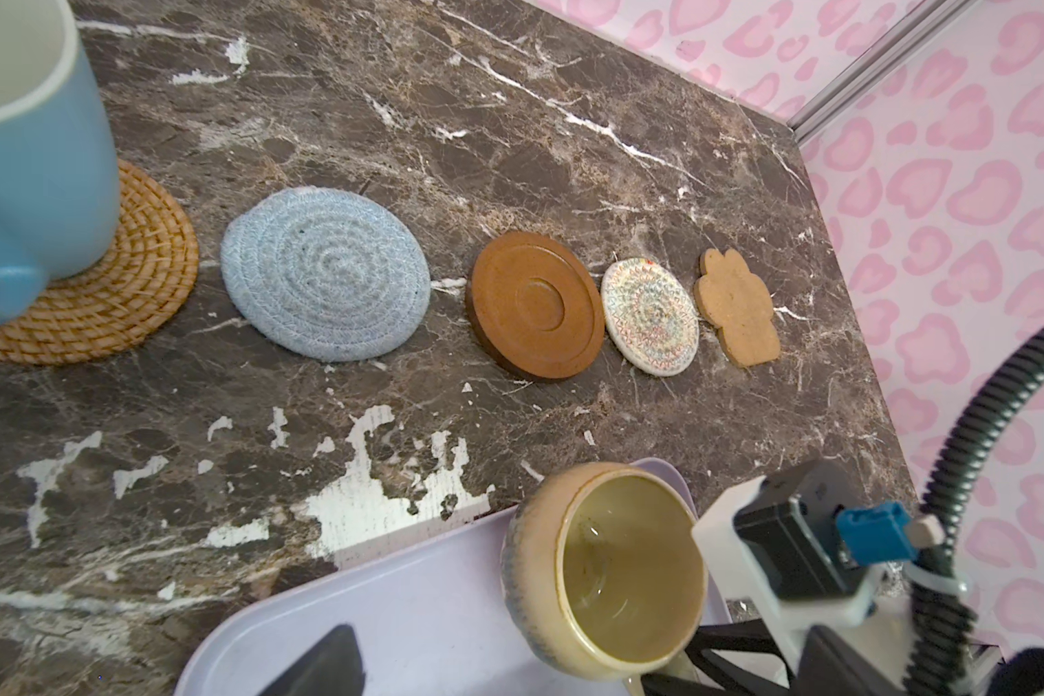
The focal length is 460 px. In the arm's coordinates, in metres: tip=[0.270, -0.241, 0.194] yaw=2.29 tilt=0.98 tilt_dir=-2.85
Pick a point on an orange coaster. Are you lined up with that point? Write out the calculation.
Orange coaster: at (125, 291)
Where the gripper would land if lowered straight down: (382, 621)
Error right in the picture ≈ -0.136 m
Error up in the picture ≈ 0.136 m
Picture right, in the arm's axes = (cos(yaw), sin(yaw)) = (cos(2.29), sin(2.29)) = (-0.659, 0.752)
Picture up, in the arm's axes = (-sin(yaw), cos(yaw)) = (-0.752, -0.659)
Move = error right × picture right + error up × picture up = -0.136 × (-0.659, 0.752) + 0.136 × (-0.752, -0.659) = (-0.013, -0.192) m
New position = tip + move = (0.270, -0.241) + (-0.013, -0.192) = (0.257, -0.433) m
Distance to move = √((-0.013)² + (-0.192)²) = 0.192 m
Lined up (within 0.02 m)? 0.192 ≥ 0.02, so no
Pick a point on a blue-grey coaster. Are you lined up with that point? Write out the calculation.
Blue-grey coaster: at (327, 275)
Where the gripper would land if lowered straight down: (382, 621)
Error right in the picture ≈ -0.057 m
Error up in the picture ≈ 0.172 m
Picture right, in the arm's axes = (cos(yaw), sin(yaw)) = (cos(2.29), sin(2.29)) = (-0.659, 0.752)
Picture up, in the arm's axes = (-sin(yaw), cos(yaw)) = (-0.752, -0.659)
Move = error right × picture right + error up × picture up = -0.057 × (-0.659, 0.752) + 0.172 × (-0.752, -0.659) = (-0.092, -0.156) m
New position = tip + move = (0.270, -0.241) + (-0.092, -0.156) = (0.178, -0.397) m
Distance to move = √((-0.092)² + (-0.156)²) = 0.181 m
Lined up (within 0.02 m)? 0.181 ≥ 0.02, so no
